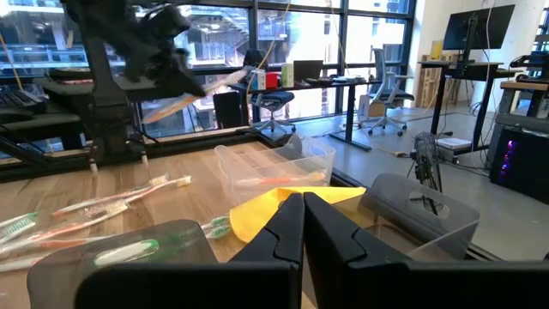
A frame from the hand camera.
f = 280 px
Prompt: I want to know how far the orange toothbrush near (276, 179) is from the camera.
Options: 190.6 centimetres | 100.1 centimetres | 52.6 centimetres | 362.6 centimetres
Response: 52.6 centimetres

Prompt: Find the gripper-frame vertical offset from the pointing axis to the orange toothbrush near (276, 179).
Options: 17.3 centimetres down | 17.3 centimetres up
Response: 17.3 centimetres down

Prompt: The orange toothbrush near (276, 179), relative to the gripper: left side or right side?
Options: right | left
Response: left

